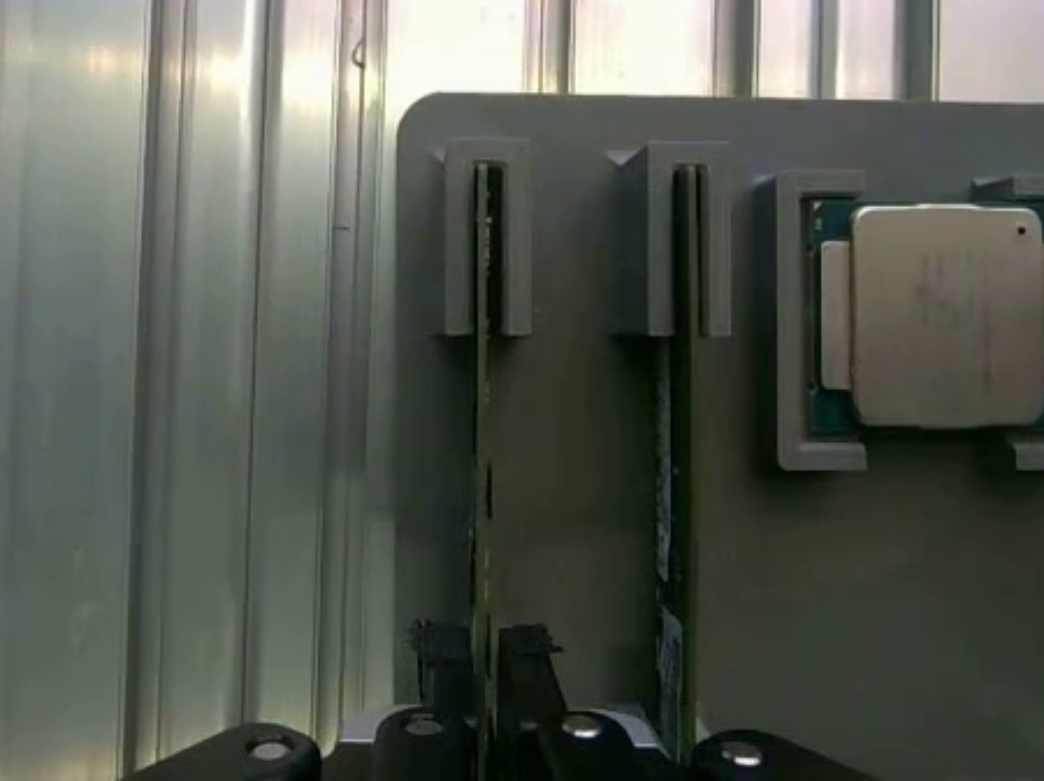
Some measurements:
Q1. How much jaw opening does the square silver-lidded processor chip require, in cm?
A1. 3.8cm

